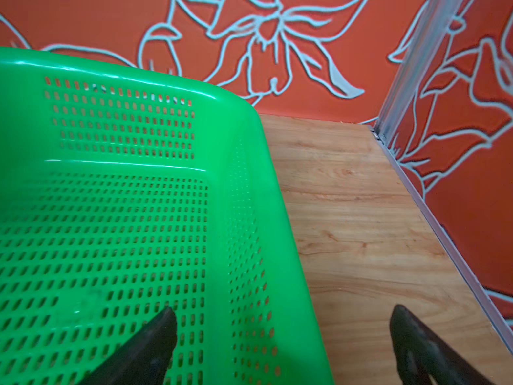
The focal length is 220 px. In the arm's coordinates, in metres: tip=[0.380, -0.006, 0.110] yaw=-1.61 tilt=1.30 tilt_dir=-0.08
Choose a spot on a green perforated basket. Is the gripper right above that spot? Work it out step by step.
Green perforated basket: at (132, 214)
Spot straight below the gripper: (277, 341)
Error right in the picture ≈ -0.148 m
Error up in the picture ≈ 0.116 m
Picture right, in the arm's axes = (cos(yaw), sin(yaw)) = (cos(-1.61), sin(-1.61)) = (-0.039, -0.999)
Picture up, in the arm's axes = (-sin(yaw), cos(yaw)) = (0.999, -0.039)
Move = error right × picture right + error up × picture up = -0.148 × (-0.039, -0.999) + 0.116 × (0.999, -0.039) = (0.122, 0.143) m
New position = tip + move = (0.380, -0.006) + (0.122, 0.143) = (0.502, 0.137) m
Distance to move = √(0.122² + 0.143²) = 0.188 m
Lined up (within 0.02 m)? 0.188 ≥ 0.02, so no
